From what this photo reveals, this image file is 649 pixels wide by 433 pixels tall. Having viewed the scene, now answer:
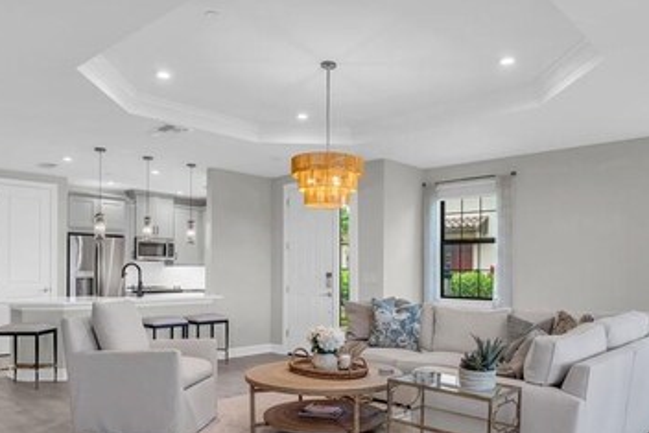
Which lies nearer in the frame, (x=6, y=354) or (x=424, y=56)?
(x=424, y=56)

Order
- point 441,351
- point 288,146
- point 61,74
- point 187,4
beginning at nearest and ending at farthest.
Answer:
point 187,4 < point 61,74 < point 441,351 < point 288,146

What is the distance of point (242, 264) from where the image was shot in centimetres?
771

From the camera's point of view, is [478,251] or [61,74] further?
[478,251]

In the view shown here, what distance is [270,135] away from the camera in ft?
20.0

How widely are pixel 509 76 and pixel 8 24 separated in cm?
350

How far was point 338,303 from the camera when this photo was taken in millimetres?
7300

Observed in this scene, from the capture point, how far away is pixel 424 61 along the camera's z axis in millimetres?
4189

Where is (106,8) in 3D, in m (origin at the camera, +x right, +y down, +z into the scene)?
(-1.16, -1.10, 3.11)

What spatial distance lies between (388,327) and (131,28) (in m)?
3.29

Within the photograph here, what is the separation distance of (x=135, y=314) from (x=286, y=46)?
2403 millimetres

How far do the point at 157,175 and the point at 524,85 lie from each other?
5576mm

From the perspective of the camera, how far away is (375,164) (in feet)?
22.6

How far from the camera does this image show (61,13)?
3.17 metres

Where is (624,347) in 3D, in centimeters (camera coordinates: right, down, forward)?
(193, 85, 340)

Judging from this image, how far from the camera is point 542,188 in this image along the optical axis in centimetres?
630

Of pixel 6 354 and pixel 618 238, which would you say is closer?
pixel 618 238

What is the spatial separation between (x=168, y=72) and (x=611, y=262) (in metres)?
4.73

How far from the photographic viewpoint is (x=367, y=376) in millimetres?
3777

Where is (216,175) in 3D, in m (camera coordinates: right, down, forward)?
(-1.45, -0.52, 7.56)

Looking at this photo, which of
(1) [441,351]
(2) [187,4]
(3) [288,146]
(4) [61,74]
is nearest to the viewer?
(2) [187,4]

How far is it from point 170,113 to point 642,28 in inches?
152

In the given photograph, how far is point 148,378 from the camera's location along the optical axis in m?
3.68
